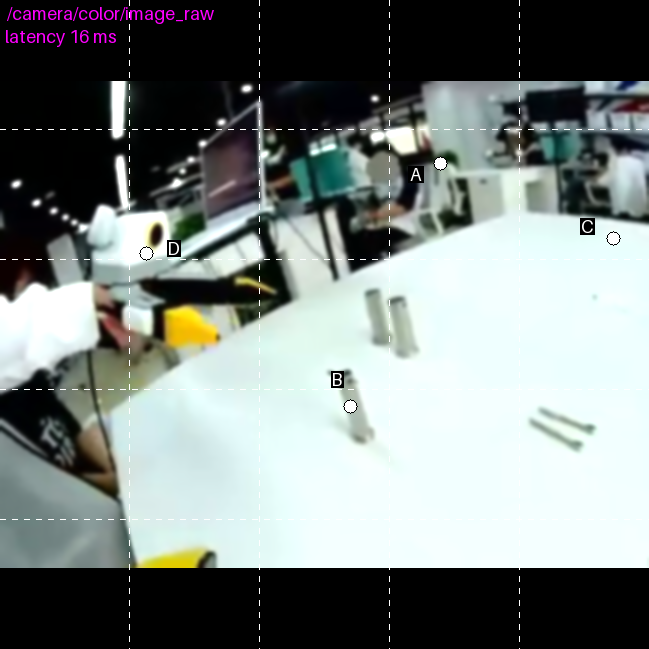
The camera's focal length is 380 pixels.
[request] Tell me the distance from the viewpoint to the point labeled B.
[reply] 29.3 centimetres.
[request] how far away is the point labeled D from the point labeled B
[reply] 23.9 centimetres.
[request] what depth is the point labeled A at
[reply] 368.5 centimetres.
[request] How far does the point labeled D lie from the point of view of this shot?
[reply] 33.5 centimetres.
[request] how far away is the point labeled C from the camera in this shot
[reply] 64.6 centimetres.
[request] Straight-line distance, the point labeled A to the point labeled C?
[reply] 344.5 centimetres.
